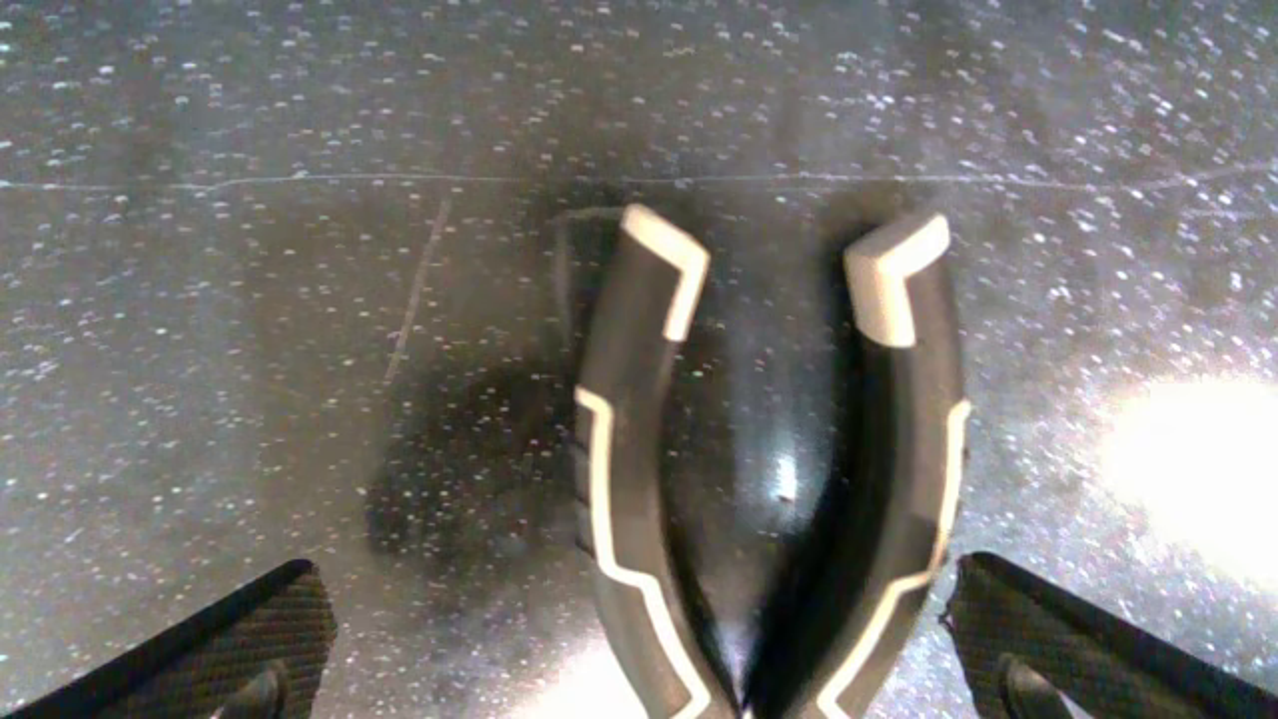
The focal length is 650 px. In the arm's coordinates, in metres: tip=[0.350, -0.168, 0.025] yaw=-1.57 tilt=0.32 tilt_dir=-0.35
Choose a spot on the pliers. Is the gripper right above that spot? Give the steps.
Pliers: at (622, 480)
Spot straight below the gripper: (627, 601)
Offset right in the image ≈ -0.001 m
Offset up in the image ≈ 0.020 m
Image right, in the arm's axes = (cos(yaw), sin(yaw)) = (cos(-1.57), sin(-1.57)) = (0.001, -1.000)
Image up, in the arm's axes = (-sin(yaw), cos(yaw)) = (1.000, 0.001)
Move = offset right * image right + offset up * image up = -0.001 * (0.001, -1.000) + 0.020 * (1.000, 0.001) = (0.020, 0.001) m
Target = tip + move = (0.350, -0.168) + (0.020, 0.001) = (0.370, -0.167) m
Length of the move = sqrt(0.020^2 + 0.001^2) = 0.02002 m
Lined up (within 0.02 m)? 0.02002 >= 0.02, so no
